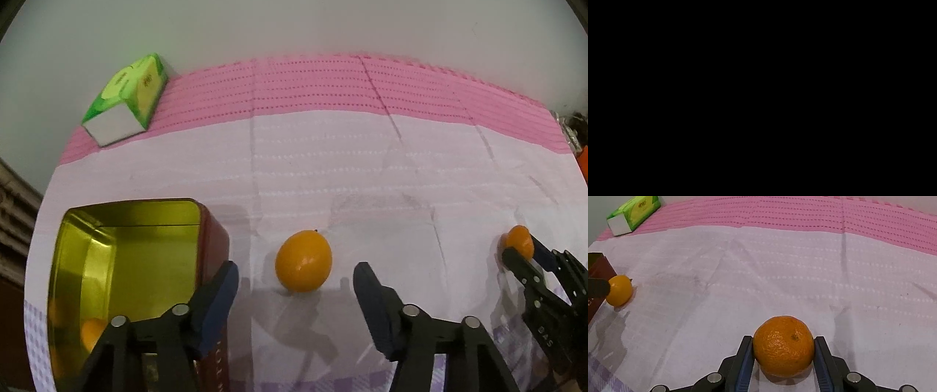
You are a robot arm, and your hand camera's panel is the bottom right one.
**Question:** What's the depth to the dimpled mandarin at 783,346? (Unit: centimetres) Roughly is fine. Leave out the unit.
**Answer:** 10

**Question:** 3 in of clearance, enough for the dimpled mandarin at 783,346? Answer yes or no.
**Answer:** yes

